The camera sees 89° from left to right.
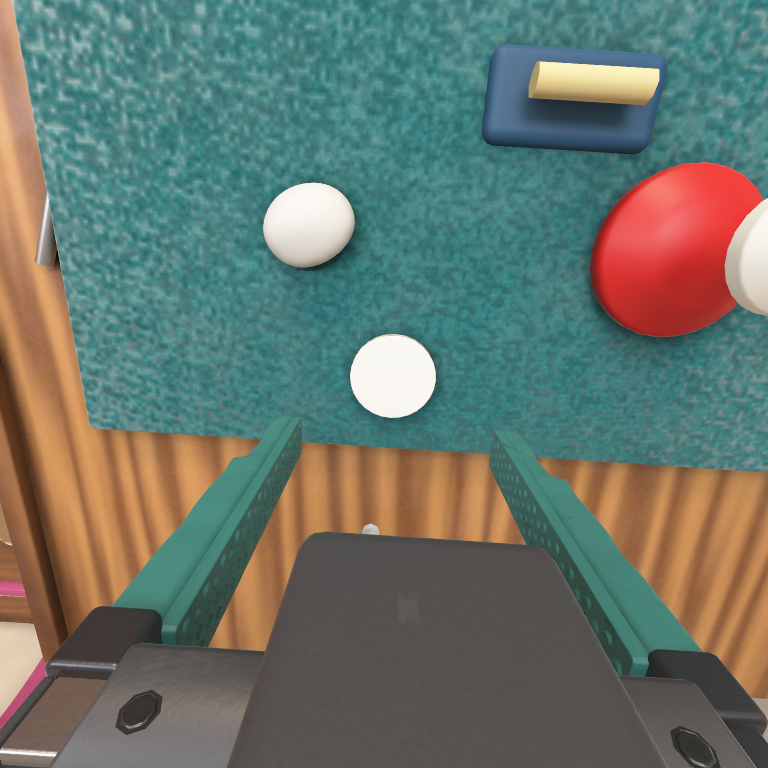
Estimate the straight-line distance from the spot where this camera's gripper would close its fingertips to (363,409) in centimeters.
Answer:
12.1

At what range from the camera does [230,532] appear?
94mm

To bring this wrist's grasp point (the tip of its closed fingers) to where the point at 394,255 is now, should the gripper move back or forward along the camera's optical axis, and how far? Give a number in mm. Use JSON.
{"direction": "forward", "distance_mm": 86}

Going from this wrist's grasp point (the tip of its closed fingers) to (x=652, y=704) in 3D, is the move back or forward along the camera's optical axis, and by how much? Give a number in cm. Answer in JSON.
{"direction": "back", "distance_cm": 11.5}

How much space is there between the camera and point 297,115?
0.756 feet

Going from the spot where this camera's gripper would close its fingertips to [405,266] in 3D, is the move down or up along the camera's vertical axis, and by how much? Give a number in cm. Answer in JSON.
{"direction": "up", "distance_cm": 10.2}

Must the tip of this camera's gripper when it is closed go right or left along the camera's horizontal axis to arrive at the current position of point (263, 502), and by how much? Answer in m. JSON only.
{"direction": "left", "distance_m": 0.042}

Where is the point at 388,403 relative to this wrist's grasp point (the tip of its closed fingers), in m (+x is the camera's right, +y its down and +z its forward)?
(-0.002, -0.011, 0.110)

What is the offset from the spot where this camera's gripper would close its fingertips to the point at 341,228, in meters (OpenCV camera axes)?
(-0.031, -0.119, 0.068)

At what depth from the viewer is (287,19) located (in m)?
0.22

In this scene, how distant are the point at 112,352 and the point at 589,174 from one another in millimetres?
338

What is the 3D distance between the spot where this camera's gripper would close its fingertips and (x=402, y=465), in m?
0.15

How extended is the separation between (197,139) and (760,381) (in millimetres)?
406

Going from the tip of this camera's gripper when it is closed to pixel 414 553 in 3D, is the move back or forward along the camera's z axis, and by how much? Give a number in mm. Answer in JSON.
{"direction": "back", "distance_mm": 122}

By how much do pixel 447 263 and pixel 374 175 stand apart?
2.76 inches

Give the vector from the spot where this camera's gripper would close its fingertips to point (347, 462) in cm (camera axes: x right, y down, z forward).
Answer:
(-3.5, 3.8, 14.5)

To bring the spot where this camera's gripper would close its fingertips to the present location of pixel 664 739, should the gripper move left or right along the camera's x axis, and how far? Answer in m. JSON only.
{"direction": "right", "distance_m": 0.029}

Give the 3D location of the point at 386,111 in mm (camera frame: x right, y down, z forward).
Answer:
(1, -161, 229)

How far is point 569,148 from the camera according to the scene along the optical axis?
9.08 inches

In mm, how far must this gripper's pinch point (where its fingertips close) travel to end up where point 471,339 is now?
128
